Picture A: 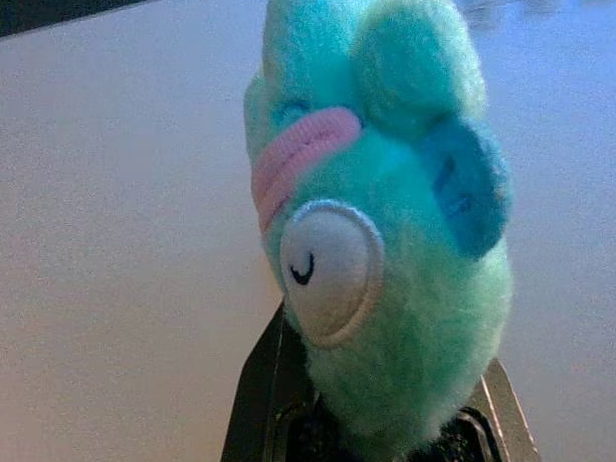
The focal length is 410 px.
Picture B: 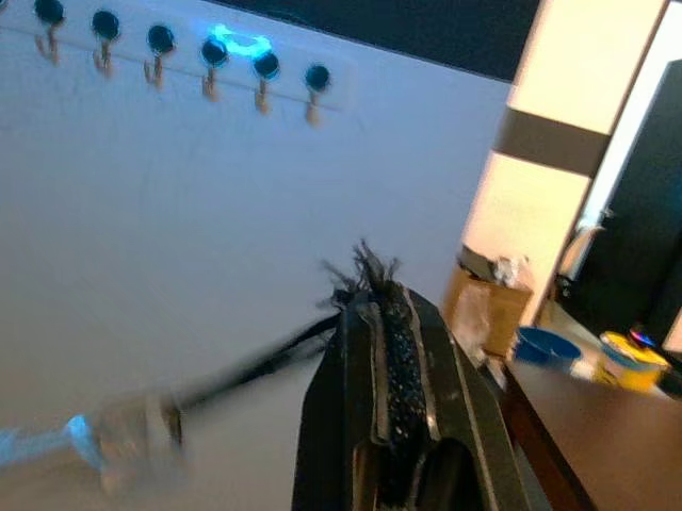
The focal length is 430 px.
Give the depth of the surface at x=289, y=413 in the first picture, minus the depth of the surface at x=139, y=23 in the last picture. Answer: -30.2 cm
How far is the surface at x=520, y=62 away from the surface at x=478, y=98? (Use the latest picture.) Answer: 5.1 cm
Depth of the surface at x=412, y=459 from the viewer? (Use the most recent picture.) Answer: 6.9 cm
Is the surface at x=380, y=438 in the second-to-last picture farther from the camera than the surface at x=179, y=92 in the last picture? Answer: no
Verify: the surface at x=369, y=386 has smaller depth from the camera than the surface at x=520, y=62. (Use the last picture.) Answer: yes
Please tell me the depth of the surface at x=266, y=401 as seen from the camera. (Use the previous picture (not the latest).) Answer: 6.5 cm
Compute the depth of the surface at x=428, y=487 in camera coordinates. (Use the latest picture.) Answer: 6.9 cm
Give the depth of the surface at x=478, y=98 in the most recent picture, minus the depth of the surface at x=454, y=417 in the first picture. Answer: 34.5 cm
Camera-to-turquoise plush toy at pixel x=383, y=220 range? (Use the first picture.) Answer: 5.7 cm
